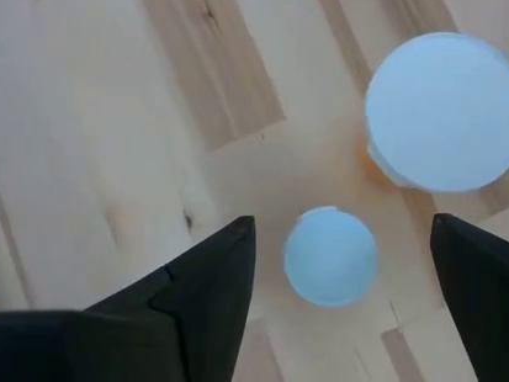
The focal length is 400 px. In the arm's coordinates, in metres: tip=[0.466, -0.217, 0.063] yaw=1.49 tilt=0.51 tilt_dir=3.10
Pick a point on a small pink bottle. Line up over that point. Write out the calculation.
Small pink bottle: pixel (330, 258)
Going straight down, the gripper lands at: (343, 233)
Gap right in the picture ≈ -0.004 m
Gap up in the picture ≈ -0.006 m
Picture right, in the arm's axes = (cos(yaw), sin(yaw)) = (cos(1.49), sin(1.49)) = (0.081, 0.997)
Picture up, in the arm's axes = (-sin(yaw), cos(yaw)) = (-0.997, 0.081)
Move = gap right × picture right + gap up × picture up = -0.004 × (0.081, 0.997) + (-0.006) × (-0.997, 0.081) = (0.006, -0.004) m
New position = tip + move = (0.466, -0.217) + (0.006, -0.004) = (0.472, -0.221) m
Distance to move = √(0.006² + (-0.004)²) = 0.007 m
Lined up before moving (within 0.02 m)? 0.007 < 0.02, so yes
